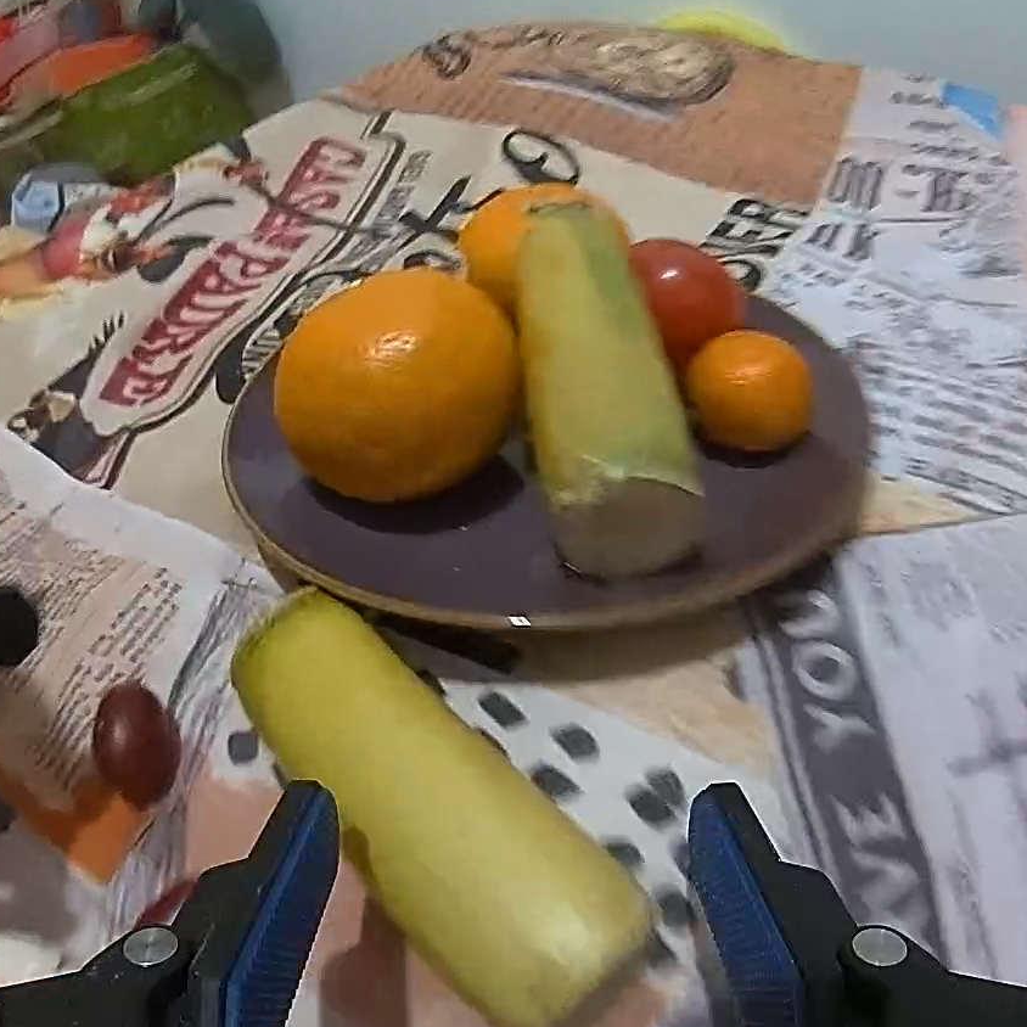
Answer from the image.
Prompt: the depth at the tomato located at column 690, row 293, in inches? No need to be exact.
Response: 8

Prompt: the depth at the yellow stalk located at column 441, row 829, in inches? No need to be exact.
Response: 5

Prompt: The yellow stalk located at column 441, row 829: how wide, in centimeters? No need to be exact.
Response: 3

